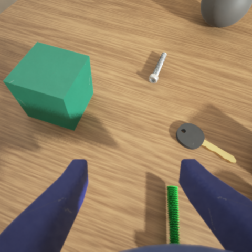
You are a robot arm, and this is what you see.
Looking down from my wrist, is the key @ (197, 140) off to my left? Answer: no
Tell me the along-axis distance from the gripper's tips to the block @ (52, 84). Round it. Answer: Roughly 3 centimetres.
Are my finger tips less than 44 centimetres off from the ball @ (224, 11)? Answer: yes
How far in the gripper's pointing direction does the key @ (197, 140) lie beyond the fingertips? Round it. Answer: 5 centimetres in the pointing direction.
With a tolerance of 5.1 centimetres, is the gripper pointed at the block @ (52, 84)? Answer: no
